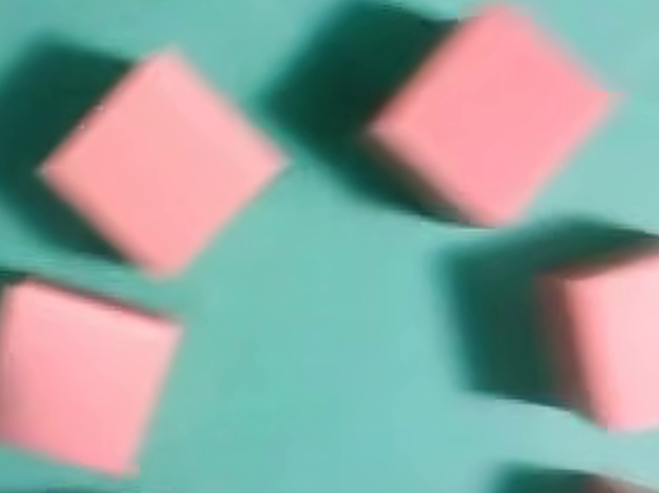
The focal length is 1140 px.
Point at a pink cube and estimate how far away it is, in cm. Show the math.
Position in the image: (164, 160)
Edges: (98, 230), (224, 100)
Size in pixels = √((224 - 98)² + (230 - 100)²) = 181 px
Real size ≈ 3.3 cm
Depth = focal length · real size / size in pixels = 1140 · 3.3 / 181 = 20.8 cm
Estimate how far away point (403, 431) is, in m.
0.249
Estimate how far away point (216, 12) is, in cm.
23.7
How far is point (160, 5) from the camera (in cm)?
23.6
